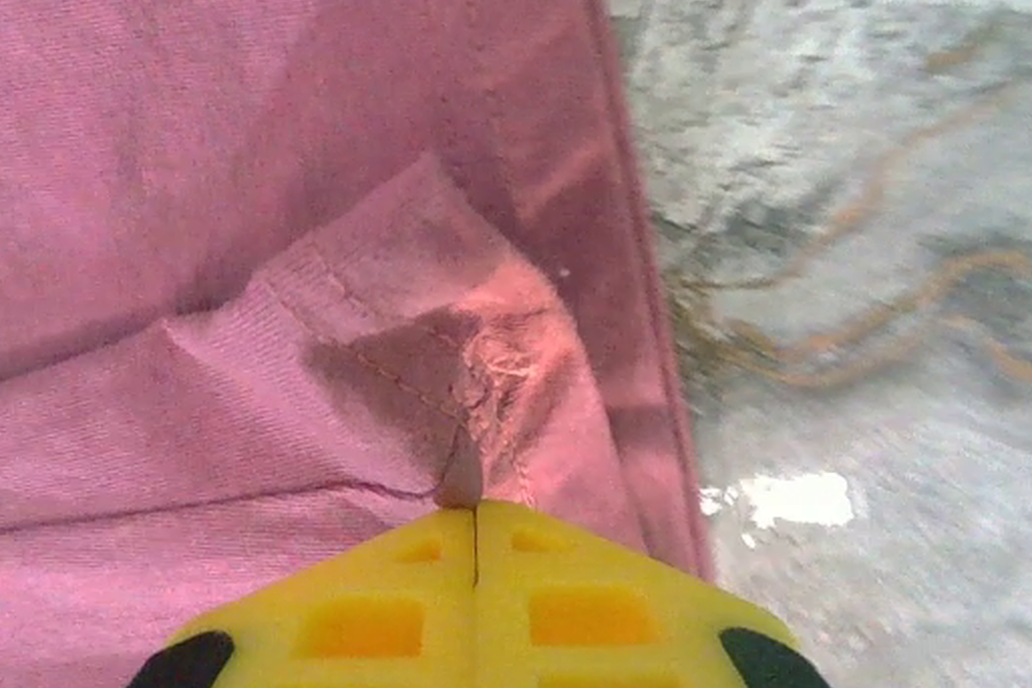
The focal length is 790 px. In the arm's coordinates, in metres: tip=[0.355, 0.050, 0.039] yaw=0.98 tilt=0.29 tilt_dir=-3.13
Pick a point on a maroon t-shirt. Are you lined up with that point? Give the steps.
Maroon t-shirt: at (123, 67)
Where the gripper would land: (496, 476)
Gap right in the picture ≈ -0.053 m
Gap up in the picture ≈ 0.057 m
Picture right, in the arm's axes = (cos(yaw), sin(yaw)) = (cos(0.98), sin(0.98)) = (0.557, 0.830)
Picture up, in the arm's axes = (-sin(yaw), cos(yaw)) = (-0.830, 0.557)
Move = gap right × picture right + gap up × picture up = -0.053 × (0.557, 0.830) + 0.057 × (-0.830, 0.557) = (-0.077, -0.012) m
Goal = tip + move = (0.355, 0.050) + (-0.077, -0.012) = (0.278, 0.038) m
Length of the move = √((-0.077)² + (-0.012)²) = 0.078 m
Lined up (within 0.02 m)? 0.078 ≥ 0.02, so no
